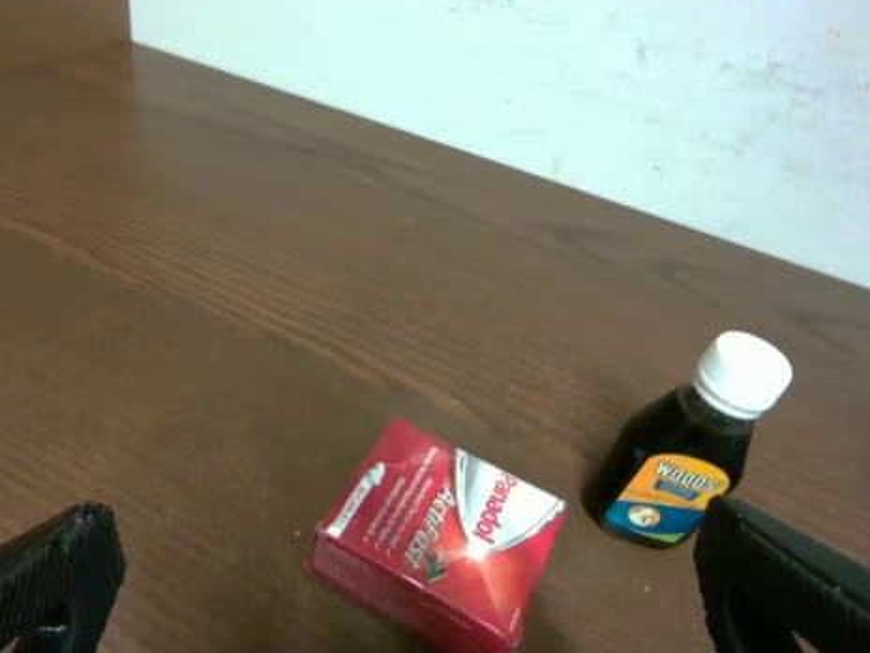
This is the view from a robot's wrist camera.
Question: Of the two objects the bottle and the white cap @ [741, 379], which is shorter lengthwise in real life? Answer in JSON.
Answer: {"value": "white cap"}

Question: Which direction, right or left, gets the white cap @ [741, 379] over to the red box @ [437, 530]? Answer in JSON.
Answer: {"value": "left"}

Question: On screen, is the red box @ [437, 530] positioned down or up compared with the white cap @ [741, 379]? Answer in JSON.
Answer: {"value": "down"}

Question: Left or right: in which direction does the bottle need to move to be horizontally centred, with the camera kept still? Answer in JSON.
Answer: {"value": "left"}

